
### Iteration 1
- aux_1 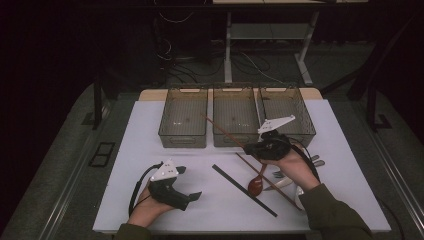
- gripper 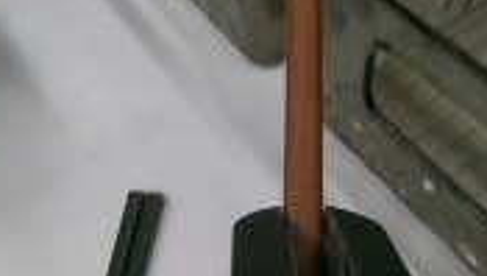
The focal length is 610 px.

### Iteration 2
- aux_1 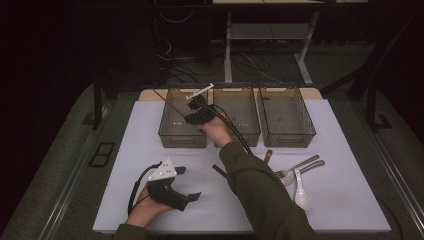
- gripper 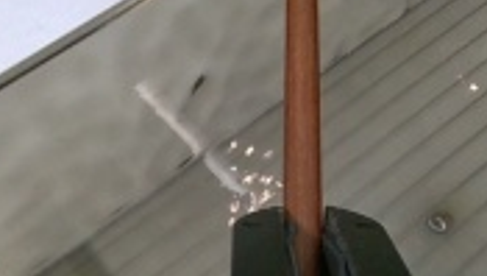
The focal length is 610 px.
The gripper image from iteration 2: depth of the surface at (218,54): 0.195 metres.
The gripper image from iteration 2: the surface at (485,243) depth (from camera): 0.187 metres.
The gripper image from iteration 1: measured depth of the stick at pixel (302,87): 0.103 metres.
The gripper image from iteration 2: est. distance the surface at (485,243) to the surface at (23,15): 0.216 metres.
